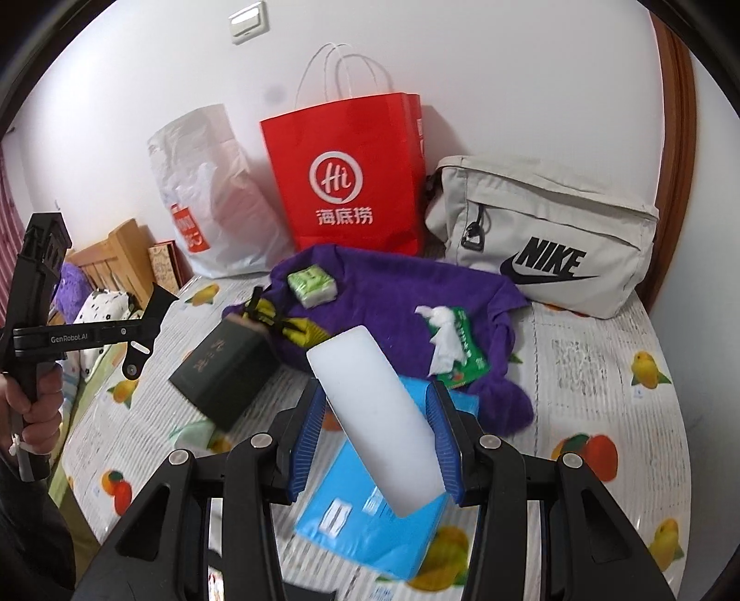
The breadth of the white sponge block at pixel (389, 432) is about 2.9 cm.
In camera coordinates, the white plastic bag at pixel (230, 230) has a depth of 42.4 cm.
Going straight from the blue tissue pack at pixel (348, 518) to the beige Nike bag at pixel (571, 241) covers 38.2 cm.
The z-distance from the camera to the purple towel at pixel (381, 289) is 42.5 cm.
